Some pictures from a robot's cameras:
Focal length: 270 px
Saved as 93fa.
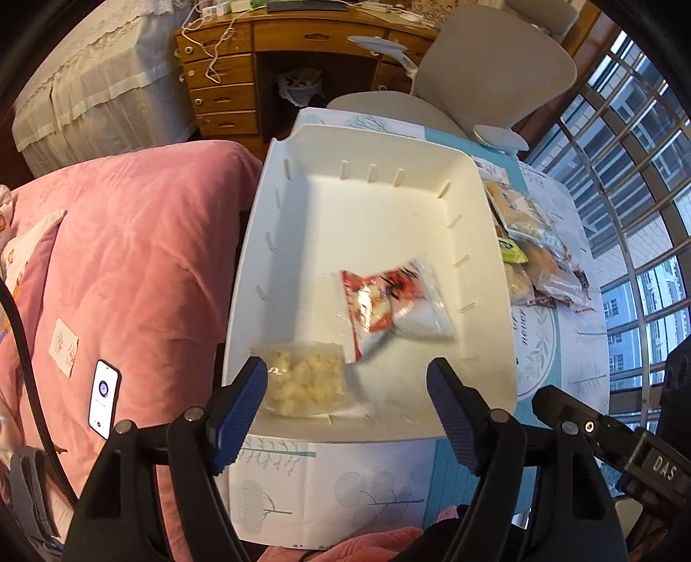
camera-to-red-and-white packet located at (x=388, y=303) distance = 9.7 inches
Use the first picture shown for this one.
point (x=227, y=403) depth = 3.3 inches
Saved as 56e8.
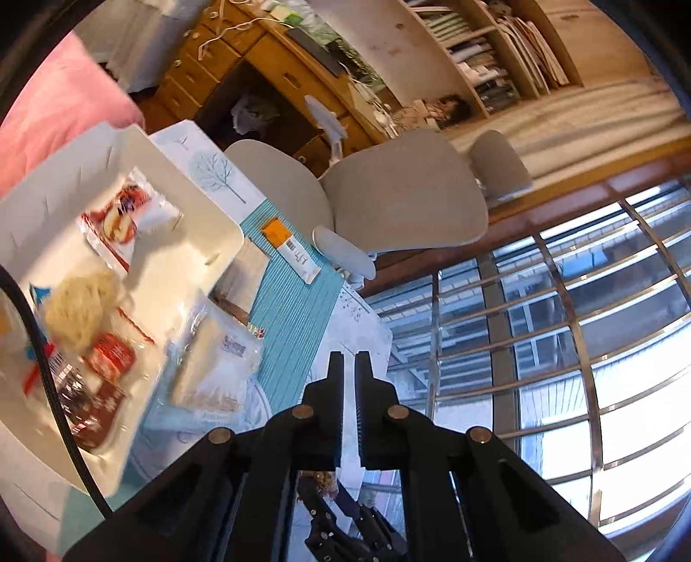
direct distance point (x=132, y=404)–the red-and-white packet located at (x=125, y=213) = 7.8 inches
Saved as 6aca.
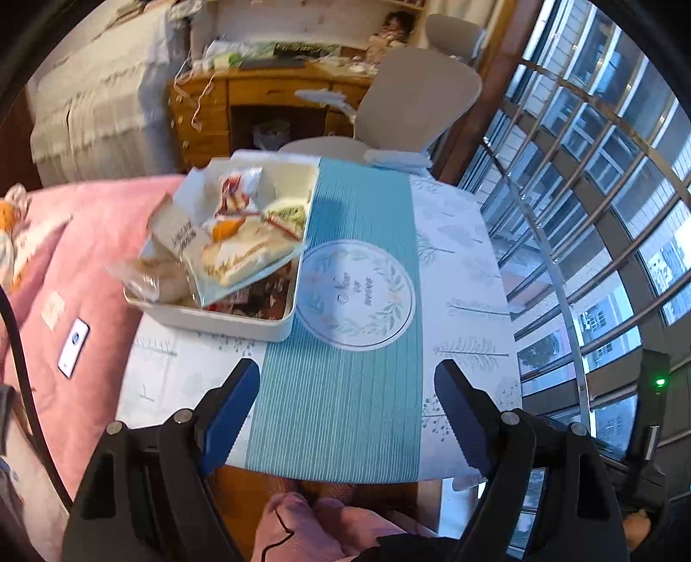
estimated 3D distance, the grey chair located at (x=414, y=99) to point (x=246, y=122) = 39.4 inches
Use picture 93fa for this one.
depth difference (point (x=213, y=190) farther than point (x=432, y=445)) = 8.9 inches
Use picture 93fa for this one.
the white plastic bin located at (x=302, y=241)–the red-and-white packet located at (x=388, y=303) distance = 5.4 inches
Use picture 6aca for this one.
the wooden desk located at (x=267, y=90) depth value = 36.2 inches
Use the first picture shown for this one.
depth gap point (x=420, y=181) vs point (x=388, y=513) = 4.5 inches
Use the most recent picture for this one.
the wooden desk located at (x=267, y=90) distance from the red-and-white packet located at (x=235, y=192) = 35.4 inches
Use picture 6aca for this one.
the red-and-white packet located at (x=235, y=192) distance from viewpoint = 17.0 inches
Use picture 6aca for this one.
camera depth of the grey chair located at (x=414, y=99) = 29.0 inches
